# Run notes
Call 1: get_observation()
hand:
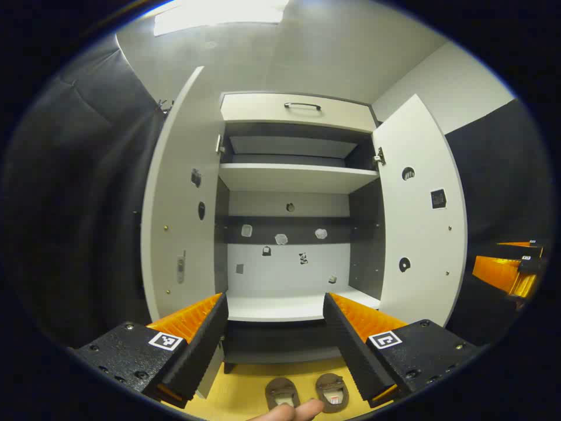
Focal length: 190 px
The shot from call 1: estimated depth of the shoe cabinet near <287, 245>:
68 cm
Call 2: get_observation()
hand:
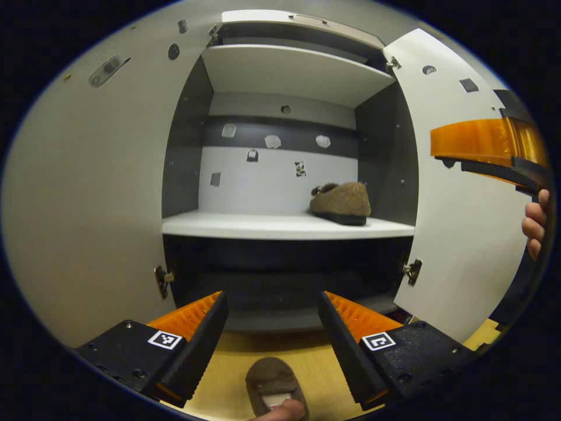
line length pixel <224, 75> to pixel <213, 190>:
39 cm
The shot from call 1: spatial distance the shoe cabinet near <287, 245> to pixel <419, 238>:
46 cm
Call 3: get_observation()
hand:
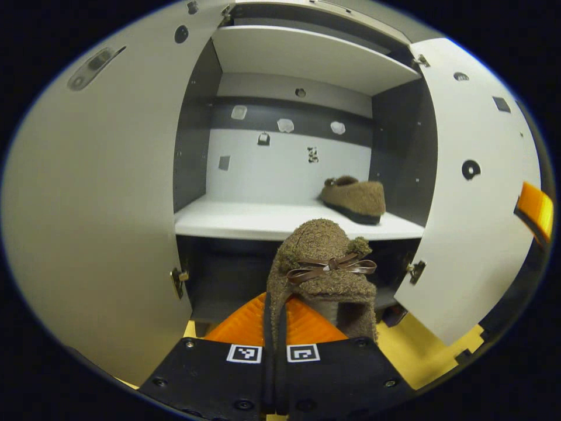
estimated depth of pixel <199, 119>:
32 cm
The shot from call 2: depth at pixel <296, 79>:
40 cm
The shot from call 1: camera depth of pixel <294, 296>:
59 cm
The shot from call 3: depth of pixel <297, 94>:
43 cm
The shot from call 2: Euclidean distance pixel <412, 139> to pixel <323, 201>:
26 cm
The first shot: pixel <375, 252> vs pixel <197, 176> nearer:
pixel <197, 176>
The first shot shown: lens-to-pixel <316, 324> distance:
63 cm
